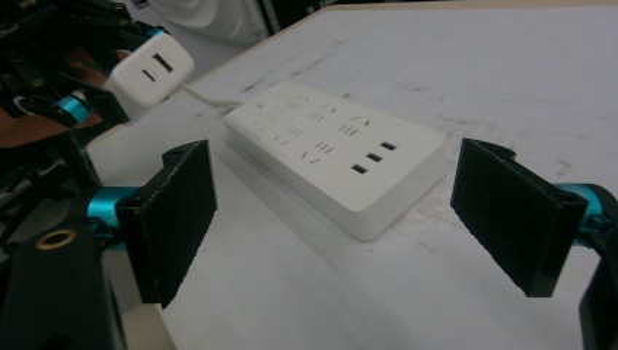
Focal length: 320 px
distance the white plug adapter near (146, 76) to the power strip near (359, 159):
141 mm
